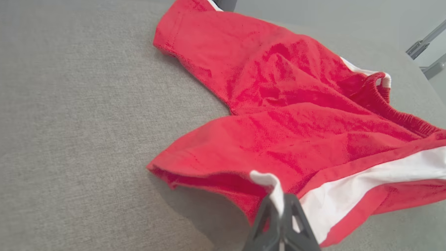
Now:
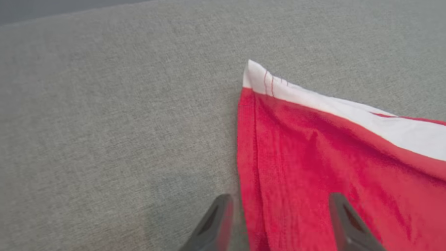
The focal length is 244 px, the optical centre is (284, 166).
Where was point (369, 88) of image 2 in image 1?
hidden
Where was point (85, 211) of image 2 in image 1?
[67, 81]
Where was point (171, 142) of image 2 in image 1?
[137, 60]
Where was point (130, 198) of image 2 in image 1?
[100, 82]
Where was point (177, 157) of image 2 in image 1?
[140, 69]
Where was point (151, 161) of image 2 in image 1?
[120, 66]
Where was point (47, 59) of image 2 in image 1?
[62, 7]
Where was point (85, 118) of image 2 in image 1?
[80, 37]
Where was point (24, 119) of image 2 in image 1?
[39, 30]
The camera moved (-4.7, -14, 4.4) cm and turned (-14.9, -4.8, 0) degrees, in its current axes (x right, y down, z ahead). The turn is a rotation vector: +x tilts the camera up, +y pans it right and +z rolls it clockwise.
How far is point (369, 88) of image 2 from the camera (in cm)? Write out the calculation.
In image 1: hidden, so can't triangulate
Estimated depth ≈ 24.8 cm
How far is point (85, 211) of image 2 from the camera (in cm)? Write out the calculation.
In image 1: (67, 81)
Lens distortion: too large to triangulate
Estimated depth ≈ 13.3 cm
